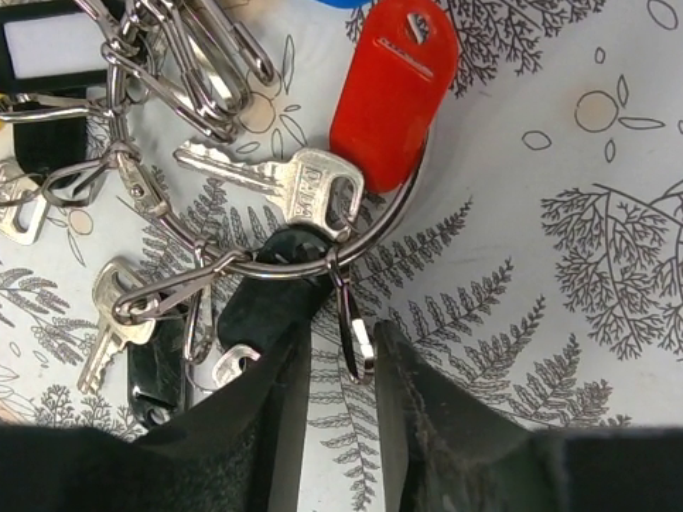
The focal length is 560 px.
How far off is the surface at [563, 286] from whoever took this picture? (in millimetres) I'd estimate 136 millimetres.
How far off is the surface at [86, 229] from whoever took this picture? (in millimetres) I'd estimate 167 millimetres.
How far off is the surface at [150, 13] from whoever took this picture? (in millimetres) I'd estimate 135 millimetres.
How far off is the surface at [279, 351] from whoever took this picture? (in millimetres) I'd estimate 131 millimetres.
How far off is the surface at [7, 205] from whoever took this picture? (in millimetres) I'd estimate 169 millimetres.
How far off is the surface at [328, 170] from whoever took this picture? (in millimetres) I'd estimate 138 millimetres.
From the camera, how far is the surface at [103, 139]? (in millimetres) Depth: 156 millimetres.
